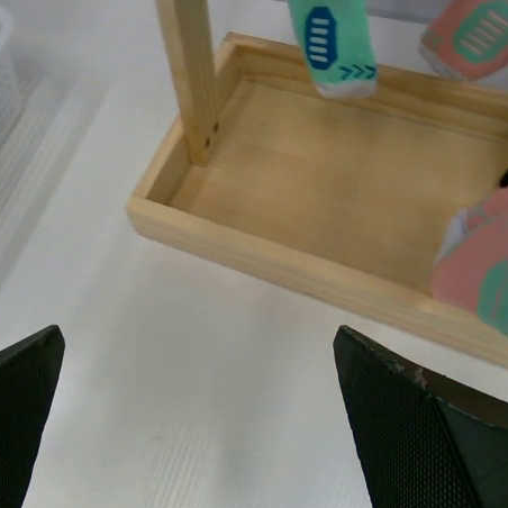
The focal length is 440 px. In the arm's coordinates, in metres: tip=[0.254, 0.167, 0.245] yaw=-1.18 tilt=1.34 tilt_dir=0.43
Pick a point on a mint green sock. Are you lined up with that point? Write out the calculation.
Mint green sock: at (332, 27)
Spot straight below the gripper: (236, 426)
Error right in the image ≈ 0.089 m
Error up in the image ≈ 0.271 m
Image right, in the arm's axes = (cos(yaw), sin(yaw)) = (cos(-1.18), sin(-1.18)) = (0.381, -0.925)
Image up, in the arm's axes = (-sin(yaw), cos(yaw)) = (0.925, 0.381)
Move = error right * image right + error up * image up = 0.089 * (0.381, -0.925) + 0.271 * (0.925, 0.381) = (0.285, 0.021) m
New position = tip + move = (0.254, 0.167) + (0.285, 0.021) = (0.539, 0.188) m
Distance to move = sqrt(0.285^2 + 0.021^2) = 0.286 m
Lined up (within 0.02 m)? 0.286 >= 0.02, so no
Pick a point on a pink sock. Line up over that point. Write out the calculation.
Pink sock: at (479, 36)
Spot straight below the gripper: (236, 426)
Error right in the image ≈ 0.217 m
Error up in the image ≈ 0.293 m
Image right, in the arm's axes = (cos(yaw), sin(yaw)) = (cos(-1.18), sin(-1.18)) = (0.381, -0.925)
Image up, in the arm's axes = (-sin(yaw), cos(yaw)) = (0.925, 0.381)
Move = error right * image right + error up * image up = 0.217 * (0.381, -0.925) + 0.293 * (0.925, 0.381) = (0.354, -0.089) m
New position = tip + move = (0.254, 0.167) + (0.354, -0.089) = (0.608, 0.078) m
Distance to move = sqrt(0.354^2 + (-0.089)^2) = 0.365 m
Lined up to begin with (within 0.02 m)? 0.365 >= 0.02, so no
